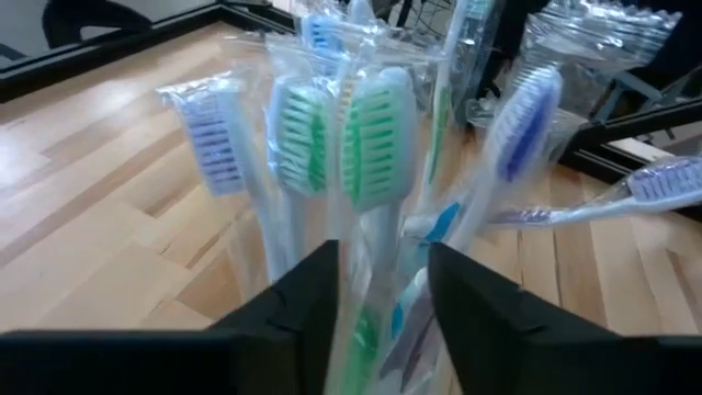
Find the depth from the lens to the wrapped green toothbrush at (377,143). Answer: 0.089 m
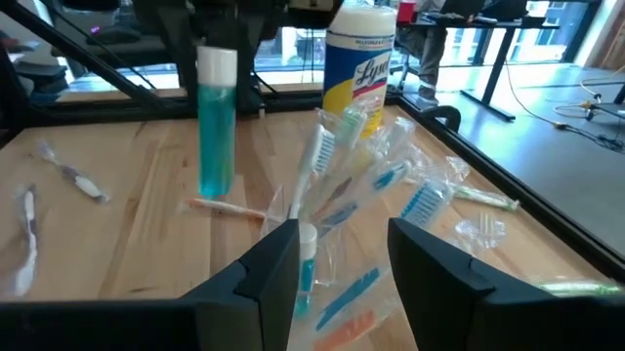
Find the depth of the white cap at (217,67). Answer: 0.182 m
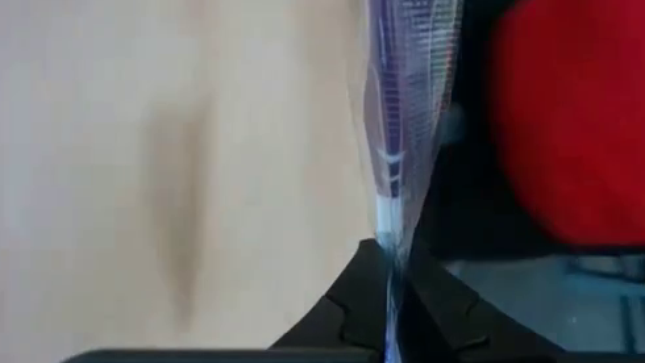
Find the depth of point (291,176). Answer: 0.238 m
